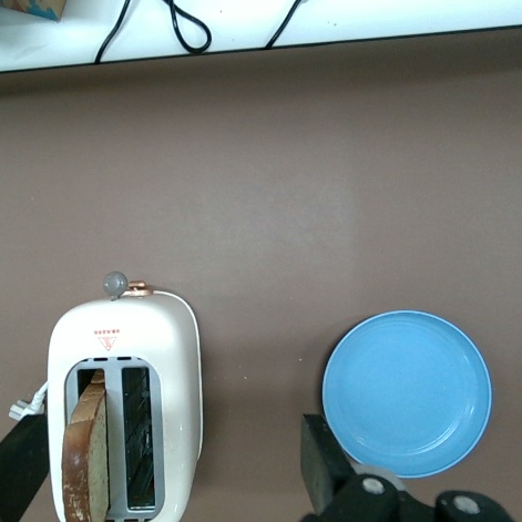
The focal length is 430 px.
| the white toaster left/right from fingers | Left: 4.9 centimetres |
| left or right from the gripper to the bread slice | Left |
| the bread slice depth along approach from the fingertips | 15.1 centimetres |
